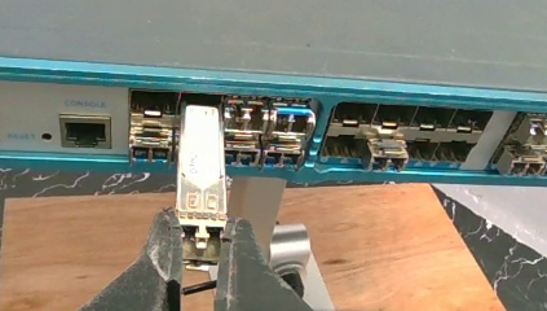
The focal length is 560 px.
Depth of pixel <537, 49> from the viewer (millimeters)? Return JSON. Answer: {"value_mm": 220}
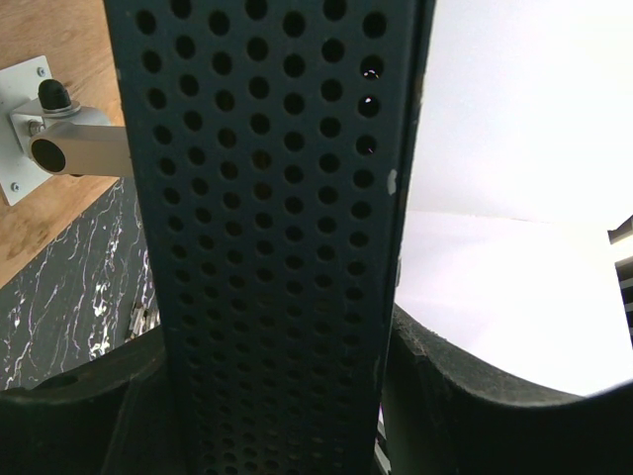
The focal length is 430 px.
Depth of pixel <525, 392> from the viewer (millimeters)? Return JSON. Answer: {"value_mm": 65}
